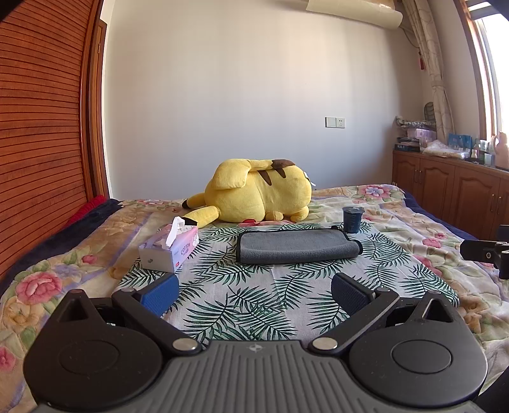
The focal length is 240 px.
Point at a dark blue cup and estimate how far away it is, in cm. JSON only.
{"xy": [352, 214], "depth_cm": 63.7}
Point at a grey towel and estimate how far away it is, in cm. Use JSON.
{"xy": [304, 246], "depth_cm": 56.1}
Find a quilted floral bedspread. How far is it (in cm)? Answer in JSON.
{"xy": [96, 266], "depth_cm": 48.5}
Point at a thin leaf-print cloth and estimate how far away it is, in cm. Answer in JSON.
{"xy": [226, 300], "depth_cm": 38.8}
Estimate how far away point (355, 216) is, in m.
0.637
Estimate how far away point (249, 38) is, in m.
1.437
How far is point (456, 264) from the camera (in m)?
0.455
